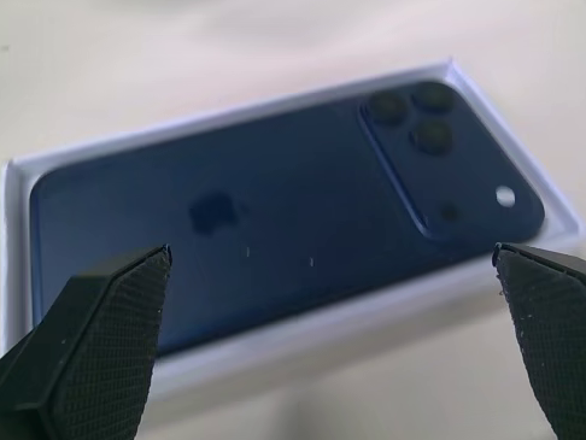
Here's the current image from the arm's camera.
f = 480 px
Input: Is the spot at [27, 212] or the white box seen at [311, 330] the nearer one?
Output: white box seen at [311, 330]
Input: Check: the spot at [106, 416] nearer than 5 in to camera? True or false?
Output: true
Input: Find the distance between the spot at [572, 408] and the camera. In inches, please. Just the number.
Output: 2.9
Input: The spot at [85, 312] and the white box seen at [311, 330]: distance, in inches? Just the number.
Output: 3.1
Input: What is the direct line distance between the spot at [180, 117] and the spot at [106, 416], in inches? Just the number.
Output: 5.4
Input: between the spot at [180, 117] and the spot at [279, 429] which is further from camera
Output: spot at [180, 117]
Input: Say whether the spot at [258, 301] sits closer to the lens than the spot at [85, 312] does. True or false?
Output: false
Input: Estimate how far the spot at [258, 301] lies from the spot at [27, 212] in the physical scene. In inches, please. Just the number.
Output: 3.5
